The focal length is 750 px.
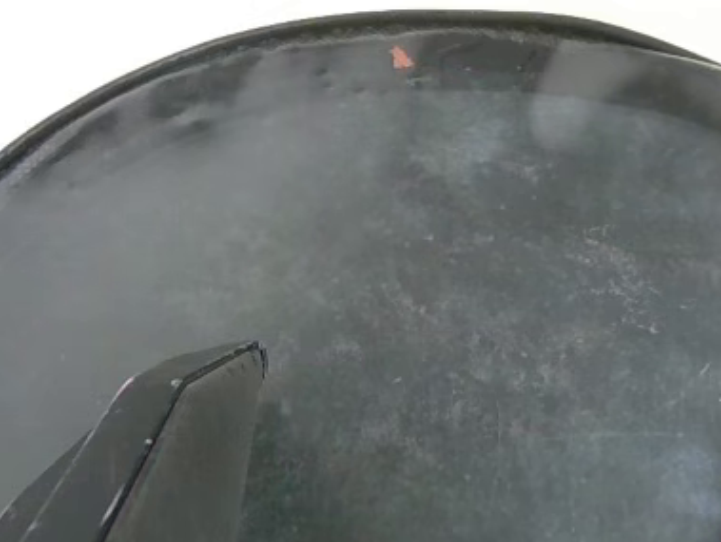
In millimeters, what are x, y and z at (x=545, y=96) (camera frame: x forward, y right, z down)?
(131, 33, -31)

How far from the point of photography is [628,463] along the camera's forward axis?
9.6cm

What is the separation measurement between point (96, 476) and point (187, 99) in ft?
0.30

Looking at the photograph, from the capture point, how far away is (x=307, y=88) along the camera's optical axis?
14.1 cm

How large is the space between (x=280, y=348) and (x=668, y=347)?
0.188 ft

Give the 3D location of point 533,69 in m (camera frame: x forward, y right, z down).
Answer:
(0.134, 0.031, -0.036)

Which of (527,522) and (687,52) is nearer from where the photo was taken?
(527,522)

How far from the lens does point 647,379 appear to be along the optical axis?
102 millimetres

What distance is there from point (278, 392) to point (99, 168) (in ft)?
0.18

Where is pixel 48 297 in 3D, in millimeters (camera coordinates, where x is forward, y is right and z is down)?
(126, -49, 4)

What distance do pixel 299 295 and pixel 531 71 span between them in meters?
0.06

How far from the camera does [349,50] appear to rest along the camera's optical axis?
0.14 metres

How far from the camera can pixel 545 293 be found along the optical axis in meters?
0.11

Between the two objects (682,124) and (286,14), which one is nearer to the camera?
(682,124)

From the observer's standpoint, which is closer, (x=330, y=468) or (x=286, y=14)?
(x=330, y=468)

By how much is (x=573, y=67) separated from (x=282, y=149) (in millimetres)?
54

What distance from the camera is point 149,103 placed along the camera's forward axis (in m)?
0.14

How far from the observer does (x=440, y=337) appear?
0.11 m

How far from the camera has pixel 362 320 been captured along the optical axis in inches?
4.49

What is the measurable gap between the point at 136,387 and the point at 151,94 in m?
0.08

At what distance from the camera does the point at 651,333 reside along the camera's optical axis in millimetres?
106
